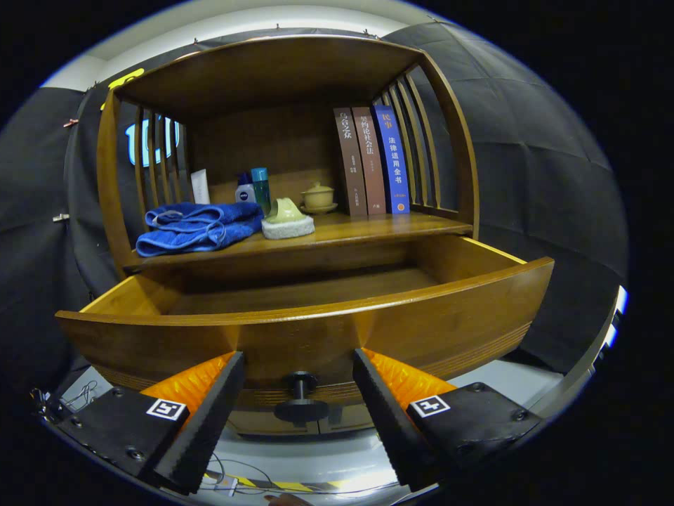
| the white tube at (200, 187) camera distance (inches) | 18 |
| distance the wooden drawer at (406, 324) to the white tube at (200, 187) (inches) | 21 |
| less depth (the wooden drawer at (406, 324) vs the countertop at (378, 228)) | wooden drawer |
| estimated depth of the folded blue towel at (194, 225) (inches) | 11 |
